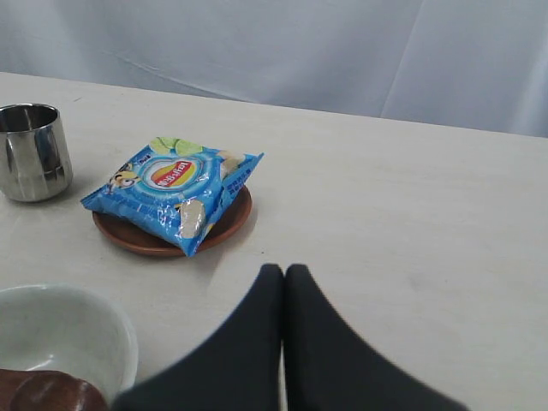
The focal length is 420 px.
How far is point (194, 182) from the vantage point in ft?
1.300

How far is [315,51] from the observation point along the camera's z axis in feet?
2.794

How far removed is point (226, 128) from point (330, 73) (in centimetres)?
33.7

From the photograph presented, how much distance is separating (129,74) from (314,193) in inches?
24.67

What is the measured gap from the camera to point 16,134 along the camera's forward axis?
396mm

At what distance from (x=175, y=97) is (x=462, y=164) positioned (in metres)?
0.464

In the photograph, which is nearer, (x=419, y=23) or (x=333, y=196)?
(x=333, y=196)

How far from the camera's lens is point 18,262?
0.373m

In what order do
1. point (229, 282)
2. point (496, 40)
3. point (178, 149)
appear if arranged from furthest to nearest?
point (496, 40), point (178, 149), point (229, 282)

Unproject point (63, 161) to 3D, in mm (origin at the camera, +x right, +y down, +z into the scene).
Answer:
(-219, -28, 446)

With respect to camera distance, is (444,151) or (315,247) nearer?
(315,247)

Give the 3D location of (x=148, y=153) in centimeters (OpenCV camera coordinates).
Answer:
(-12.9, -3.6, 43.8)

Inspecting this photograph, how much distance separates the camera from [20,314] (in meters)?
0.275

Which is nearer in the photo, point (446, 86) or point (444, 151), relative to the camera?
point (444, 151)

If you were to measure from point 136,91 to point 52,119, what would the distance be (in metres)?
0.294

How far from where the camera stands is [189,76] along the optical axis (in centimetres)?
92.1

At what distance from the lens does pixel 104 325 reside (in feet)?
0.886

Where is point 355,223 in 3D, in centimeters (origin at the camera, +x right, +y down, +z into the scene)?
(8.9, 3.8, 45.2)

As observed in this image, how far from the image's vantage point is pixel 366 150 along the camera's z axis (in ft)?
1.979

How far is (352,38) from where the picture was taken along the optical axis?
83.1cm

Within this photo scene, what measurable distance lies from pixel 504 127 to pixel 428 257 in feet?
1.936

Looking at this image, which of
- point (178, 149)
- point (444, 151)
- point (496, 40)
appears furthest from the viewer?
point (496, 40)

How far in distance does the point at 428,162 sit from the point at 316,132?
0.166 m
